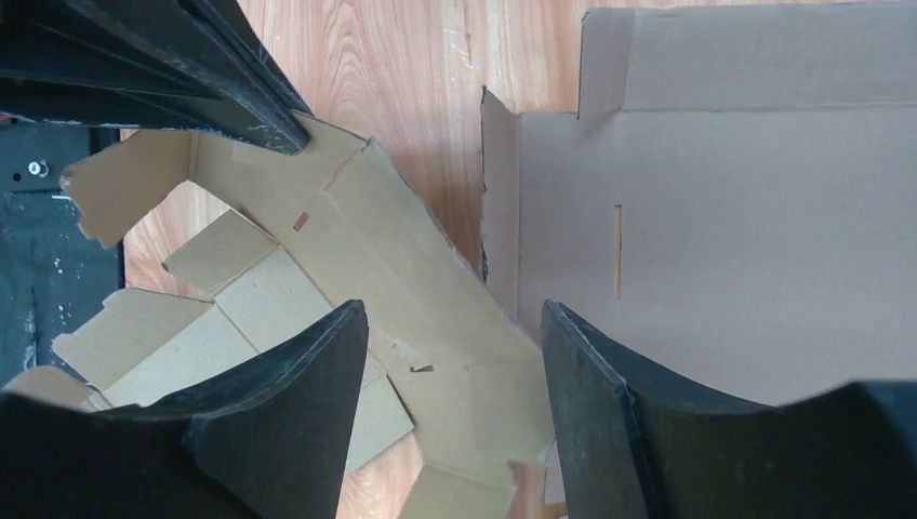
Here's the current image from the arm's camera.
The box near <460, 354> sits 7.2 centimeters from the gripper's fingertips.
